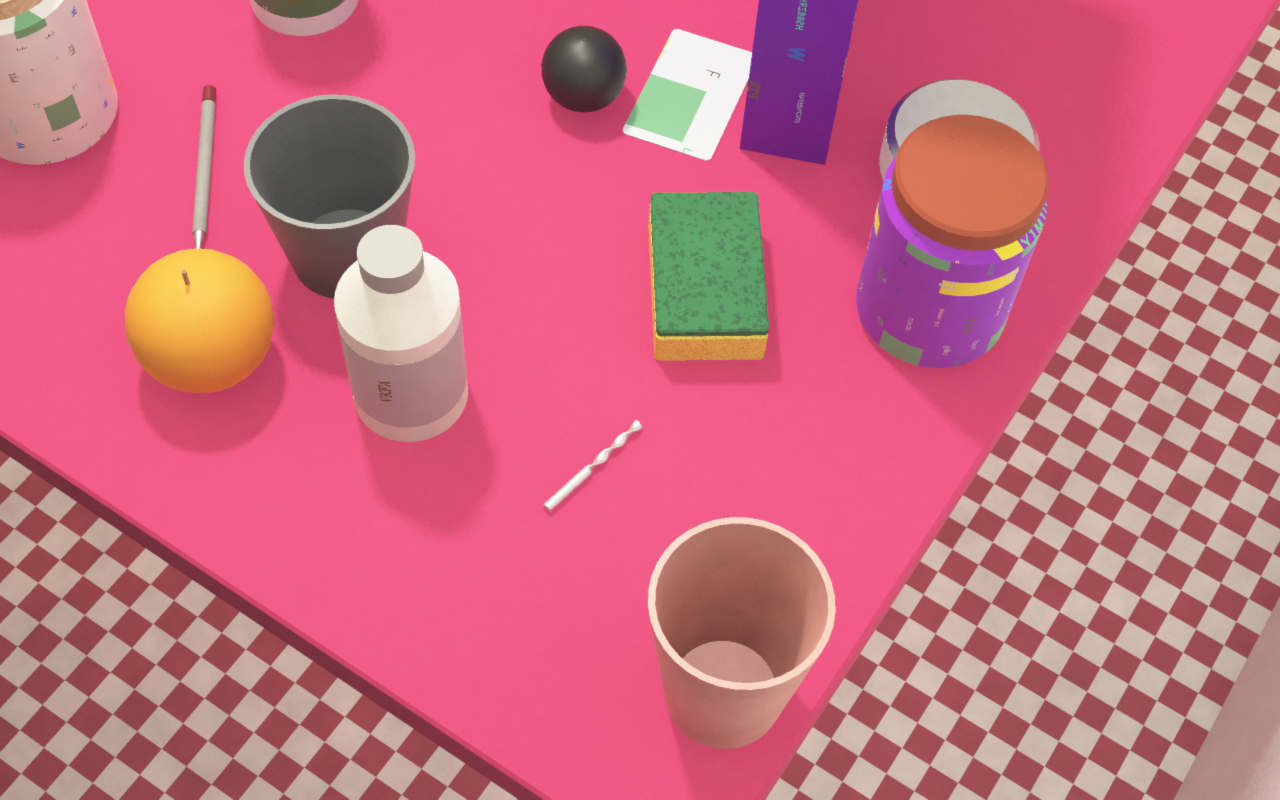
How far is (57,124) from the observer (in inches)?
37.93

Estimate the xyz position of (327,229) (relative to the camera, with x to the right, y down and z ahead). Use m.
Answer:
(-0.154, -0.084, 0.877)

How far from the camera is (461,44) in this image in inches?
41.25

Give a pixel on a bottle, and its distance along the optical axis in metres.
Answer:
(402, 337), 0.833 metres

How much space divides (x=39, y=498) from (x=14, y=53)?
3.081ft

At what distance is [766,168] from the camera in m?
1.009

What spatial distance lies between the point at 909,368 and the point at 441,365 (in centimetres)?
25.3

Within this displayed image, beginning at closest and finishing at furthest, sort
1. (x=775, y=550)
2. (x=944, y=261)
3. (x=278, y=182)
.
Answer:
(x=775, y=550)
(x=944, y=261)
(x=278, y=182)

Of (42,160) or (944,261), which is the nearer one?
(944,261)

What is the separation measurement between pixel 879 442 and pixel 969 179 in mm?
147

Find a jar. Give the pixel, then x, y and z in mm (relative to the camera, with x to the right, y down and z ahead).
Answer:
(951, 240), at (148, -76, 848)

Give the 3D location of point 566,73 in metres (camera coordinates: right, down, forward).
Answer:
(-0.041, -0.181, 0.988)

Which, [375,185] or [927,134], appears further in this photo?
[375,185]

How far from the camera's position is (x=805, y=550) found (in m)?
0.769

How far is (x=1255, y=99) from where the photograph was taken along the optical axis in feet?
6.831

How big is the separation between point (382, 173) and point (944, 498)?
342 mm

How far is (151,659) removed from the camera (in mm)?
1683

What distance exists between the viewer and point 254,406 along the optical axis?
0.918 metres

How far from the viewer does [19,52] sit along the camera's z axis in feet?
2.988
